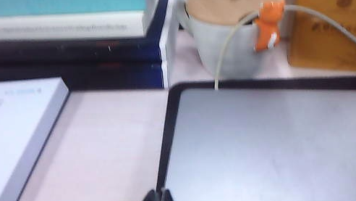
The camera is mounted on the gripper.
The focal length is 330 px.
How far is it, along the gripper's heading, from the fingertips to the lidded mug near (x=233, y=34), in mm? 218 millimetres.
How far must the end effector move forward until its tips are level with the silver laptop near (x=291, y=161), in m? Around 0.102 metres to go.
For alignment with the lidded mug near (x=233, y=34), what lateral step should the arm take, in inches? About 1.7 inches right.
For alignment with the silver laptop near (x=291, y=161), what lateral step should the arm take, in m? Best guess: 0.076 metres right.
